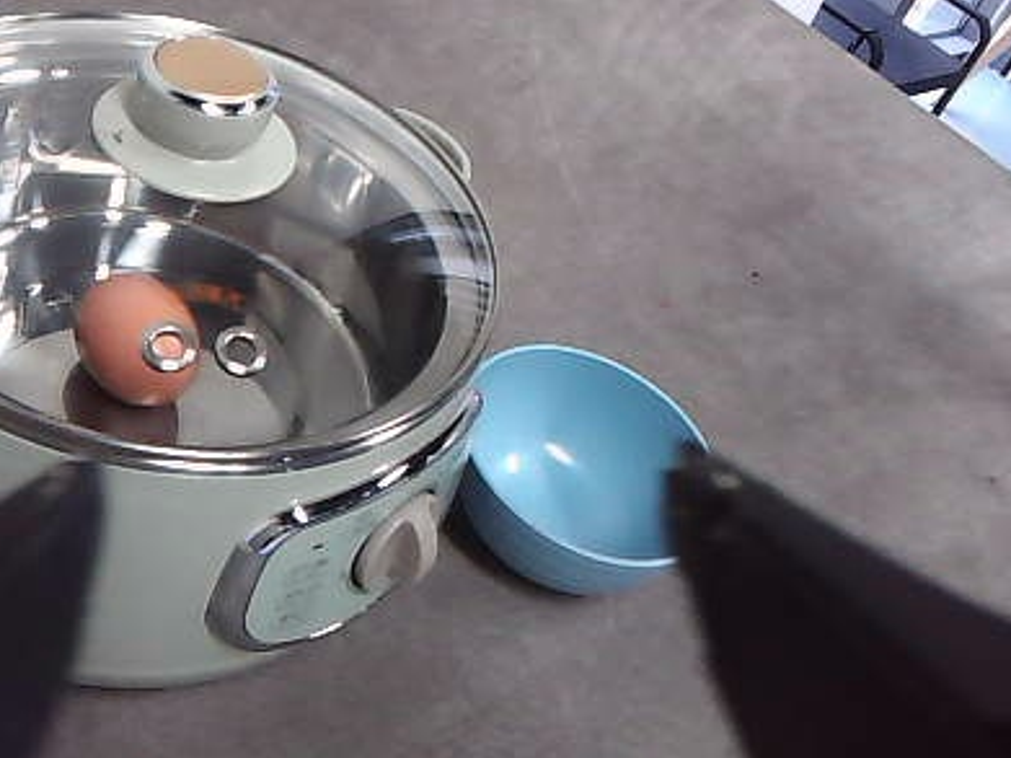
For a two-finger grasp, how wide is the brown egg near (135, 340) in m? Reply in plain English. I'd say 0.047 m.
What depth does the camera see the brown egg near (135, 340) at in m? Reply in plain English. Close to 0.454 m.
